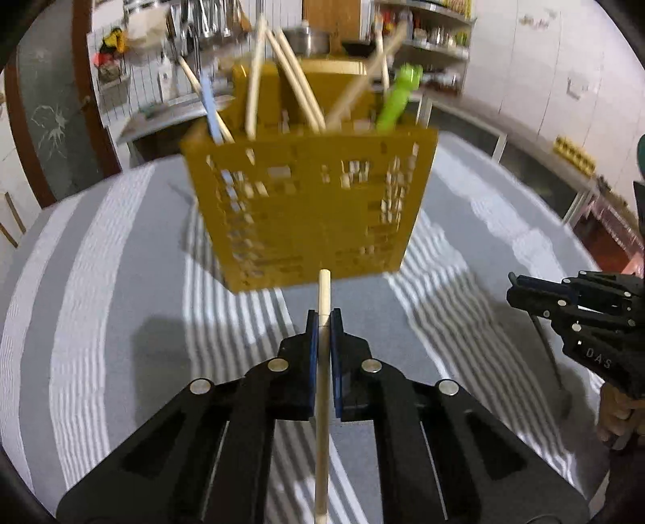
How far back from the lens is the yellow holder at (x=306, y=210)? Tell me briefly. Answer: Roughly 17.1 cm.
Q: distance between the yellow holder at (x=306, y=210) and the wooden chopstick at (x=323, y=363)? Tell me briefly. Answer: About 10.4 cm, straight-line.
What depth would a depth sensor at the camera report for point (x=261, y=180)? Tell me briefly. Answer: The camera is 14.6 cm from point (x=261, y=180).
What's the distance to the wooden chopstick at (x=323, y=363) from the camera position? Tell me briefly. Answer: 10.4 cm from the camera.
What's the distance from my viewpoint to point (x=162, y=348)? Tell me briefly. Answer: It's about 16.3 cm away.
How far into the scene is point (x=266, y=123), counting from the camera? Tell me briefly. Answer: It's roughly 18.5 cm from the lens.
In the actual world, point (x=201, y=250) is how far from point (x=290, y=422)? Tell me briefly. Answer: About 18.3 cm, straight-line.
